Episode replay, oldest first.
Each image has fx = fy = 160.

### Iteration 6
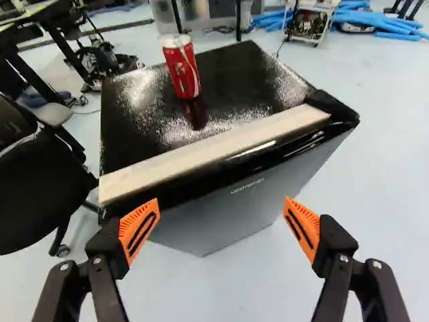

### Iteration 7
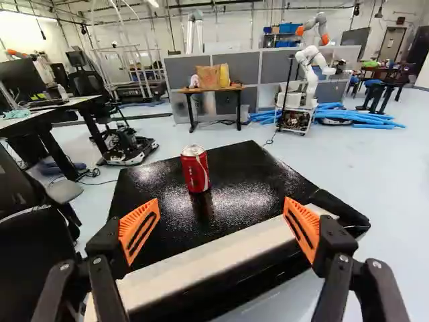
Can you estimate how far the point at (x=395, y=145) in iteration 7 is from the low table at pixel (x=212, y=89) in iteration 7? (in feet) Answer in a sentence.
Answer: I get 8.7 ft.

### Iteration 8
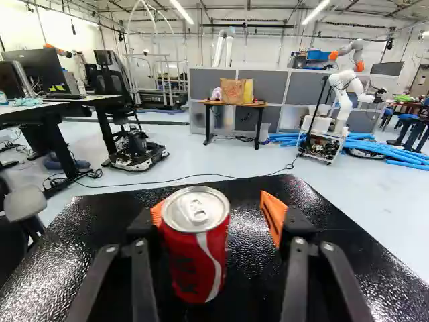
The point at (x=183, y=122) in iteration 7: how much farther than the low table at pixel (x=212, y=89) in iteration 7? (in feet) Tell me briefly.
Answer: By about 3.7 ft.
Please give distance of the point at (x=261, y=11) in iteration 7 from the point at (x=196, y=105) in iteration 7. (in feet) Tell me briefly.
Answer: About 18.7 ft, straight-line.

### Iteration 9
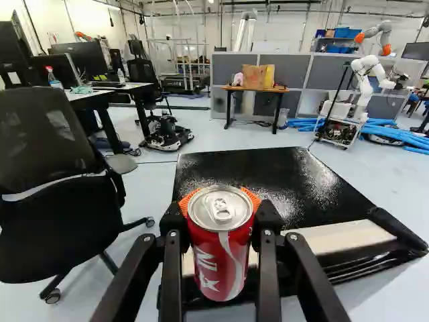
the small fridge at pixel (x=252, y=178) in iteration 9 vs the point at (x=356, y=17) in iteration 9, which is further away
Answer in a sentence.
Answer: It would be the point at (x=356, y=17) in iteration 9.
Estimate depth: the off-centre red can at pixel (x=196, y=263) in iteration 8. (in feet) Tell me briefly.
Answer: 0.4 ft from the camera.
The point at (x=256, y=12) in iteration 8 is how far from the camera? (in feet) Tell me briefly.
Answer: Close to 19.2 ft.
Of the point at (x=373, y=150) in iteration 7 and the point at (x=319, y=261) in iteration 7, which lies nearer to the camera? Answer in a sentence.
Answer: The point at (x=319, y=261) in iteration 7 is the nearer one.
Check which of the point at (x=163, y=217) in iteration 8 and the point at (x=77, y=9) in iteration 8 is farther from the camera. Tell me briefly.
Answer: Probably the point at (x=77, y=9) in iteration 8.
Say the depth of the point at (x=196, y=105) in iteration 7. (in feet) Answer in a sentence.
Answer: That's 10.4 ft.
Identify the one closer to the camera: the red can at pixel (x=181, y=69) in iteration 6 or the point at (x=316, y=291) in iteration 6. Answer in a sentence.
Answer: The closer one is the red can at pixel (x=181, y=69) in iteration 6.
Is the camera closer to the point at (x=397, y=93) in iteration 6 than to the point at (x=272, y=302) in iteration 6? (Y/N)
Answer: N
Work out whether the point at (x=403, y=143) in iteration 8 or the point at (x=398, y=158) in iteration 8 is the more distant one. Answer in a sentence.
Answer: The point at (x=403, y=143) in iteration 8, it's more distant.
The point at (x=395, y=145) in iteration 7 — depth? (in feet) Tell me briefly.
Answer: 6.9 ft.
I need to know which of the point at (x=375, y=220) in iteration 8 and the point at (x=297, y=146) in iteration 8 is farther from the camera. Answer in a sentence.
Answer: The point at (x=297, y=146) in iteration 8 sits farther back.
